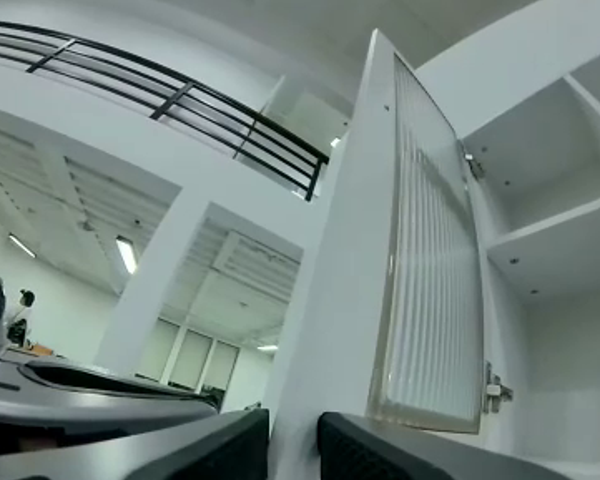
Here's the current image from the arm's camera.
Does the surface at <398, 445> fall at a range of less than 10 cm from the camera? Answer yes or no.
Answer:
Yes
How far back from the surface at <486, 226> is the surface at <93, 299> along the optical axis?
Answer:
348.1 cm
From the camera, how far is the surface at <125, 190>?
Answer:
217.4 cm
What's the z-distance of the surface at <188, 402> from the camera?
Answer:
8.8 cm
